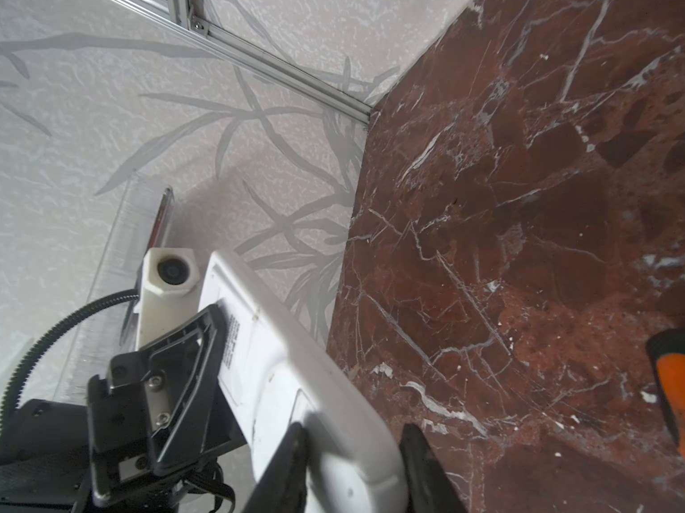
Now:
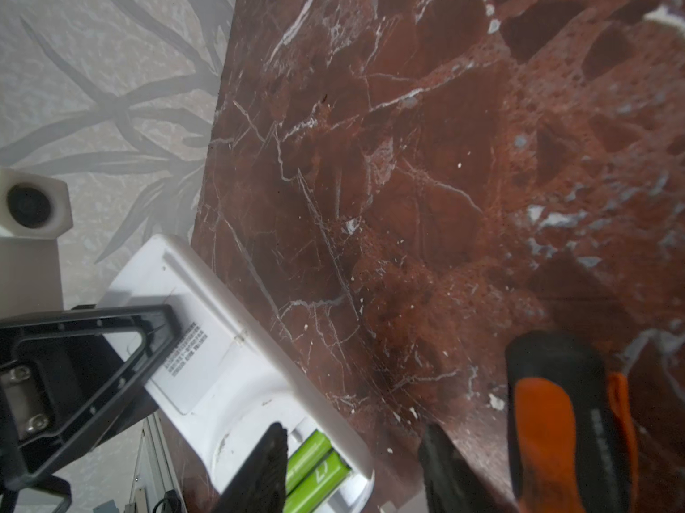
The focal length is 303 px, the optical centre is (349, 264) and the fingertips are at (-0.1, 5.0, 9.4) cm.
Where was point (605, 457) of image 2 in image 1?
out of view
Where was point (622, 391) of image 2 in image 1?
out of view
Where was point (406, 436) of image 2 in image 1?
[572, 439]
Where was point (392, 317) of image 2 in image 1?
[542, 347]
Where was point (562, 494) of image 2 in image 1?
out of view
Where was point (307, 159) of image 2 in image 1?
[444, 243]
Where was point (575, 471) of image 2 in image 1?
out of view
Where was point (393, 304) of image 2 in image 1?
[541, 337]
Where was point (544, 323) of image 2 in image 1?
[674, 330]
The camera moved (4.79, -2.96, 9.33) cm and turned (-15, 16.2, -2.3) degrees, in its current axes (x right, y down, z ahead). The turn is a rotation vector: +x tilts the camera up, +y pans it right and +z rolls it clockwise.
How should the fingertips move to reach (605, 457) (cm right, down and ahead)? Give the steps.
In image 1: out of view, so can't triangulate
Depth by eye ~ 8.1 cm
Right of the camera ~ 6.9 cm
Down from the camera ~ 4.9 cm
From the fingertips = (right, down, depth) - fingertips = (6.9, 4.9, 8.1) - (-0.1, 5.0, 9.4) = (7.0, -0.1, -1.3) cm
Would closing now pinch that exact spot? no
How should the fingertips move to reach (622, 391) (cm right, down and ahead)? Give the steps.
In image 1: out of view, so can't triangulate
Depth by eye ~ 8.8 cm
Right of the camera ~ 7.9 cm
Down from the camera ~ 3.4 cm
From the fingertips = (right, down, depth) - fingertips = (7.9, 3.4, 8.8) - (-0.1, 5.0, 9.4) = (8.0, -1.6, -0.6) cm
Would closing now pinch that exact spot? no
